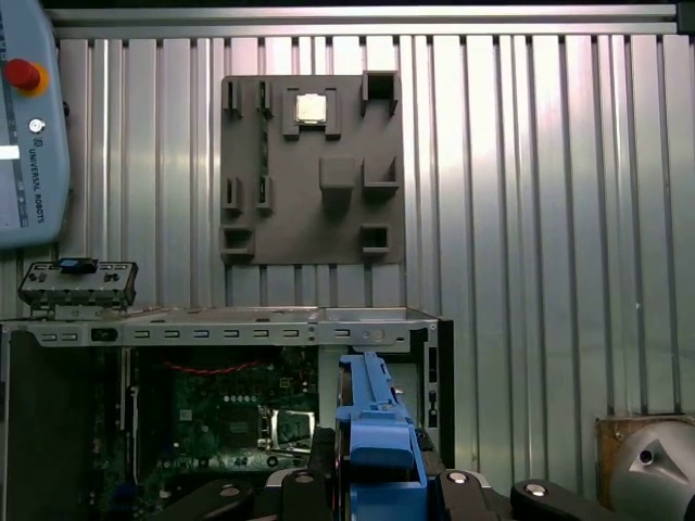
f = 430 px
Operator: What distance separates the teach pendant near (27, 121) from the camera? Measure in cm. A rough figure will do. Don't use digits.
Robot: forty-five centimetres
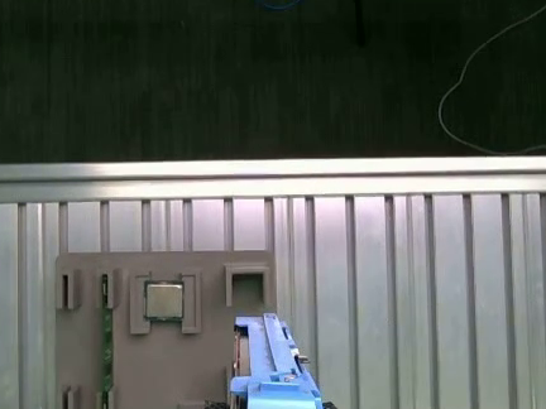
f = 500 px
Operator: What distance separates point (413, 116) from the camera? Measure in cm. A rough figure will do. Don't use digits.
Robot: one hundred thirty-six centimetres
